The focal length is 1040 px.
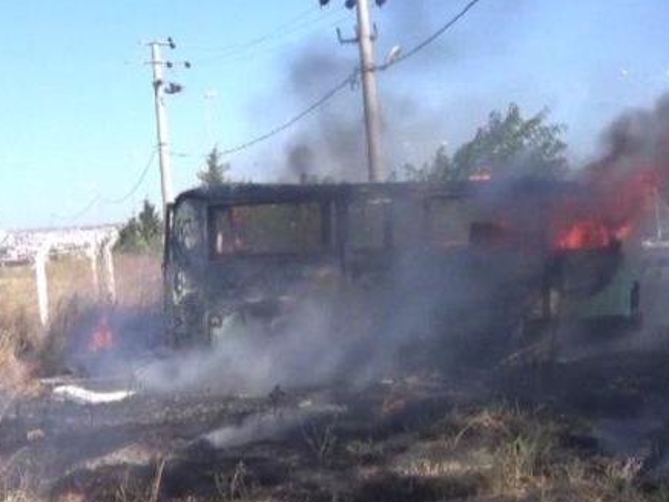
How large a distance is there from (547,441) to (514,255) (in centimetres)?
326

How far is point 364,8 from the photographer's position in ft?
68.8

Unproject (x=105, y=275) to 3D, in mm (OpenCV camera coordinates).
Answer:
(-3803, 405, 17632)

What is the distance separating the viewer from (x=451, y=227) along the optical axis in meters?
9.07

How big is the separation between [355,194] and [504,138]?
203 inches

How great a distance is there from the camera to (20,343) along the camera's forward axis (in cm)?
1157

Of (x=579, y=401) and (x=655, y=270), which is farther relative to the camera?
(x=655, y=270)

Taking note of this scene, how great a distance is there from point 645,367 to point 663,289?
5761mm

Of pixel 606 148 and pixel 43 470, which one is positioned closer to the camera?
pixel 43 470

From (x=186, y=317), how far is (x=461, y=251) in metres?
2.38

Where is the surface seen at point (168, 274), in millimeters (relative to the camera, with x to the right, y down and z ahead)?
(-1491, 205, 9496)

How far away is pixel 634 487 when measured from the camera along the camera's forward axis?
4811 millimetres

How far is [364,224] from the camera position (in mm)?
8990

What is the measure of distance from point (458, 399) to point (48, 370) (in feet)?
19.0

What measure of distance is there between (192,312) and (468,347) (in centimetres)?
232

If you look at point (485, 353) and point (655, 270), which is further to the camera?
point (655, 270)

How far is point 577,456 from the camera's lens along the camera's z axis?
17.6 ft

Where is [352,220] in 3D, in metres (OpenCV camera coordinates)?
(0.15, -0.26, 8.96)

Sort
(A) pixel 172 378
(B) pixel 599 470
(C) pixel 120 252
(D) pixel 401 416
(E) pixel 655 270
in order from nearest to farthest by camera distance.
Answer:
(B) pixel 599 470, (D) pixel 401 416, (A) pixel 172 378, (E) pixel 655 270, (C) pixel 120 252

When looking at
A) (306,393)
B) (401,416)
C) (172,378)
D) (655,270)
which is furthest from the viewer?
(655,270)

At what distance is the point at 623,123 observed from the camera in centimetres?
950

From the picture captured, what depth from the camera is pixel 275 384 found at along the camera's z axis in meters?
8.44

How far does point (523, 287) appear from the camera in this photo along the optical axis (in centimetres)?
838
